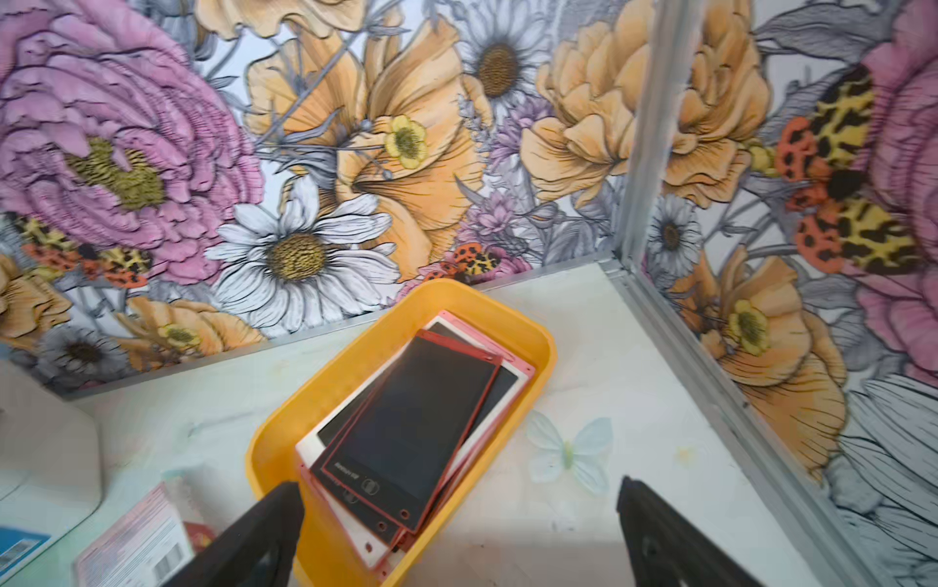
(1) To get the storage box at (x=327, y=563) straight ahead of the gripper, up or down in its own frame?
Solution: Down.
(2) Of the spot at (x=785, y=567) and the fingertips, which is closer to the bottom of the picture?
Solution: The spot at (x=785, y=567).
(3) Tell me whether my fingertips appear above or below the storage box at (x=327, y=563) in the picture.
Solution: Above.
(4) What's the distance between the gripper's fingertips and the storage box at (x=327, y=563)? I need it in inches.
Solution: Approximately 12.7 in.
